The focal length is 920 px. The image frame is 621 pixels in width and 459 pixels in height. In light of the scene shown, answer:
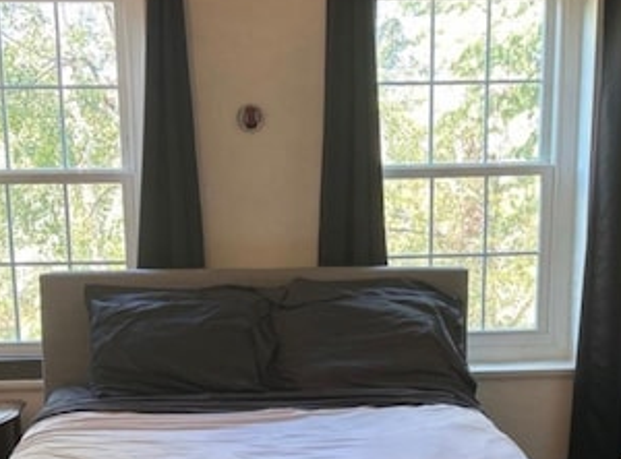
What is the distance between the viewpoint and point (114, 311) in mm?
3137

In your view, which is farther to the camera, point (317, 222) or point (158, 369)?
point (317, 222)

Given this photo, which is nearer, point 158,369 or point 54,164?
point 158,369

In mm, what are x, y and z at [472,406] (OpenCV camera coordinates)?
(523, 571, 2934)

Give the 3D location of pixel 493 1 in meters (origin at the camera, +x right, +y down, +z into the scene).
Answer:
(0.70, -0.87, 3.66)

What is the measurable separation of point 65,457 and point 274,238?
137 centimetres

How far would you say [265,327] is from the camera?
3137 mm

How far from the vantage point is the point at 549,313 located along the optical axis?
12.3 feet

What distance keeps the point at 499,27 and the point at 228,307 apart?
1.54 m

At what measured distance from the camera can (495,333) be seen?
3746 millimetres

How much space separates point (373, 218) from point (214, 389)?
923 millimetres

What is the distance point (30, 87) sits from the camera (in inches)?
139

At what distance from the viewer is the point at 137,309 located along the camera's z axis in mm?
3128

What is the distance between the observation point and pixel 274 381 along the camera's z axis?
3020 mm

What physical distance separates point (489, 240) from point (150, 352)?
149 cm

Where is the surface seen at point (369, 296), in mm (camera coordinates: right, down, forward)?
(205, 237, 3213)

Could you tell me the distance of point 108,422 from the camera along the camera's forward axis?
2.68 meters

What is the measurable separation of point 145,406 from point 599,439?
1.77 metres

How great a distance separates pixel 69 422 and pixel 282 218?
120 cm

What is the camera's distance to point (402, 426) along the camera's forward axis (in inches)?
103
